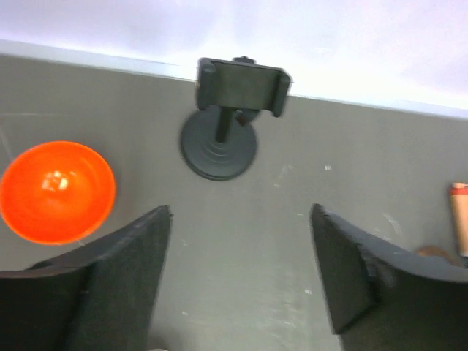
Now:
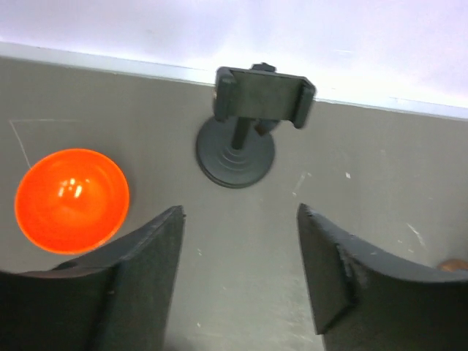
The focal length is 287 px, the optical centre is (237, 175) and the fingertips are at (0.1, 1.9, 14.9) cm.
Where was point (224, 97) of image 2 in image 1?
[206, 86]
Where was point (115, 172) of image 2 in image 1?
[101, 164]
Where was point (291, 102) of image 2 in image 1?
[269, 92]
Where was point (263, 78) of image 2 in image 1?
[243, 69]
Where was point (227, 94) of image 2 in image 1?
[209, 83]
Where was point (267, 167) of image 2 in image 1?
[250, 159]
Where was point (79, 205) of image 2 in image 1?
[64, 197]
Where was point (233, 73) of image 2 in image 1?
[214, 63]
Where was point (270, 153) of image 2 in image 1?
[253, 145]
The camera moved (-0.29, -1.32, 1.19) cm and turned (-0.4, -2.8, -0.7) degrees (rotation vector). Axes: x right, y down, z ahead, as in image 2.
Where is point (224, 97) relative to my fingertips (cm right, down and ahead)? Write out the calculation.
Match in image 1: (206, 86)
Lens distortion: small
With the camera's turn undone = (206, 86) rotated by (0.4, 2.8, 0.7) degrees = (221, 84)
Parallax in y = 84 − 97 = -13 px
Pixels from centre = 84 − 175 = -91 px
Depth = (focal length × move down − pixels from centre × move ahead) / parallax = (287 × (-1.32) − (-91) × 1.19) / (-13) = (-378.84 − (-108.29)) / (-13) = -270.55 / (-13) = 20.8 cm
Right of the camera = (x − centre x) × depth / focal length = (224 − 237) × 20.8 / 287 = -0.9 cm
Down from the camera = (y − centre y) × depth / focal length = (97 − 175) × 20.8 / 287 = -5.7 cm
From the fingertips = (right, down, depth) − fingertips = (-0.9, -5.7, 20.8) − (0.1, 1.9, 14.9) = (-1.0, -7.6, 5.9) cm
Is that point where the fingertips would close? no
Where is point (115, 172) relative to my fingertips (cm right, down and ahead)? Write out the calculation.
Match in image 1: (101, 164)
Lens distortion: small
With the camera's turn undone = (101, 164) rotated by (0.4, 2.8, 0.7) degrees = (118, 161)
Parallax in y = 161 − 172 = -11 px
Pixels from centre = 161 − 175 = -14 px
Depth = (focal length × move down − pixels from centre × move ahead) / parallax = (287 × (-1.32) − (-14) × 1.19) / (-11) = (-378.84 − (-16.66)) / (-11) = -362.18 / (-11) = 32.9 cm
Right of the camera = (x − centre x) × depth / focal length = (115 − 237) × 32.9 / 287 = -14.0 cm
Down from the camera = (y − centre y) × depth / focal length = (172 − 175) × 32.9 / 287 = -0.3 cm
From the fingertips = (right, down, depth) − fingertips = (-14.0, -0.3, 32.9) − (0.1, 1.9, 14.9) = (-14.1, -2.2, 18.0) cm
Is that point where the fingertips would close? no
